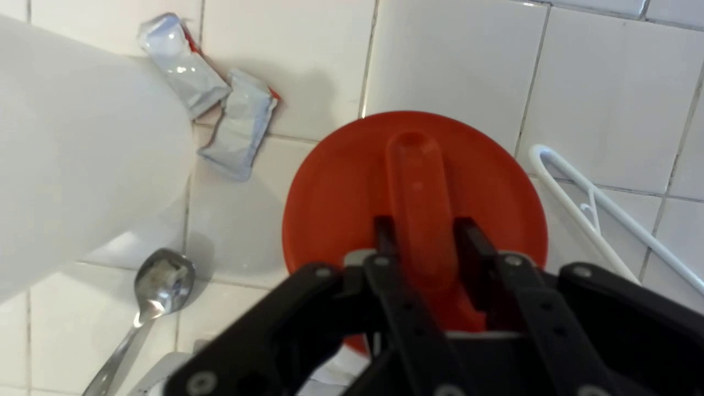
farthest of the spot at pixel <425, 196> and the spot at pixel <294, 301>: The spot at pixel <425, 196>
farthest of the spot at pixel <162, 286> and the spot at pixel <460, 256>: The spot at pixel <162, 286>
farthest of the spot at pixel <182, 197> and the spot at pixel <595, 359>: The spot at pixel <182, 197>
